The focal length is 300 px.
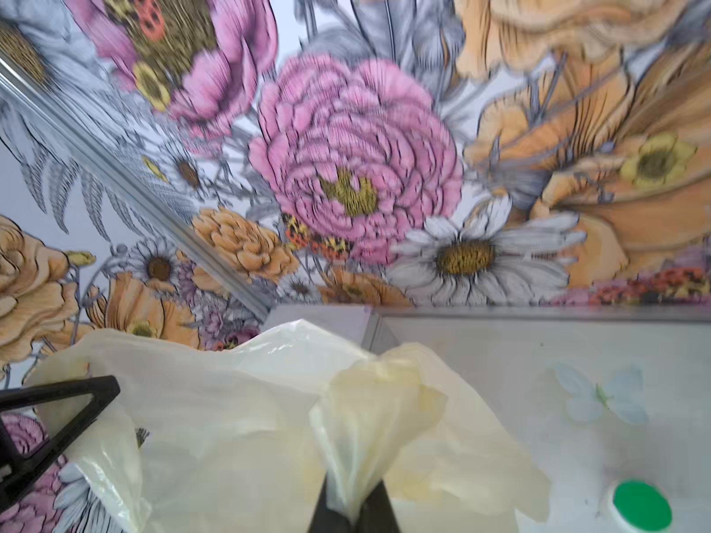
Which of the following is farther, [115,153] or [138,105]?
[115,153]

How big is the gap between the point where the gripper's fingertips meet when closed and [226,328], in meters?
0.848

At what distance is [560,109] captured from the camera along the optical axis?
13.02 inches

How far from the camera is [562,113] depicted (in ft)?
1.091

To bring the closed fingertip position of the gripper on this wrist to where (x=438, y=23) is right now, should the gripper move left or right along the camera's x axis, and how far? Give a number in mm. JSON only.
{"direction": "right", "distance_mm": 85}

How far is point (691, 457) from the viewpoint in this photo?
35.4cm

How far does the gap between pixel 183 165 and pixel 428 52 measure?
19.08 inches

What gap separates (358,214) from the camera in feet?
1.761

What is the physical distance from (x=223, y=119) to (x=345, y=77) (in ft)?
0.721

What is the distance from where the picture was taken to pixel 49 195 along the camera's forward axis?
560 millimetres

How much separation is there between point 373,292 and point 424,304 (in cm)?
12.1

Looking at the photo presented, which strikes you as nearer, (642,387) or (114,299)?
(642,387)

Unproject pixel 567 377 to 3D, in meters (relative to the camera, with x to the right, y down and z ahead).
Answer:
(0.329, 0.163, 0.461)

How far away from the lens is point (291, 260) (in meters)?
0.717

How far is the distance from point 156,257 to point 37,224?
20.4 cm

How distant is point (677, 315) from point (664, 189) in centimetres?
22.5

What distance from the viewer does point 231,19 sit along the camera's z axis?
37.0cm

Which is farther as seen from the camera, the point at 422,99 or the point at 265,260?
the point at 265,260

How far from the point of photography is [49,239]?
552 mm

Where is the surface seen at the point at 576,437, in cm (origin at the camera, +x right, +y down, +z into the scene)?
(31.1, 22.6, 41.2)

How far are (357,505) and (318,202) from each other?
51.2cm

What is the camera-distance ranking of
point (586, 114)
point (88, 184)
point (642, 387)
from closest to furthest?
point (586, 114) < point (642, 387) < point (88, 184)

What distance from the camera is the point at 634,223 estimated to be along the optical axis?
15.57 inches

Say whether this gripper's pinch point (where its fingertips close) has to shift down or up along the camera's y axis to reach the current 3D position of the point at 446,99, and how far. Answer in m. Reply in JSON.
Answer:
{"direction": "up", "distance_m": 0.236}

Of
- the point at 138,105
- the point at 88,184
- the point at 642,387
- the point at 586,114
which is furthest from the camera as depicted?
the point at 88,184

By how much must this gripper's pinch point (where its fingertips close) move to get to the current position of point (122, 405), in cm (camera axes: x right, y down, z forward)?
(-18.2, 4.8, 13.7)

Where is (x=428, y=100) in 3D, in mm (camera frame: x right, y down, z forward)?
(86, -182, 365)
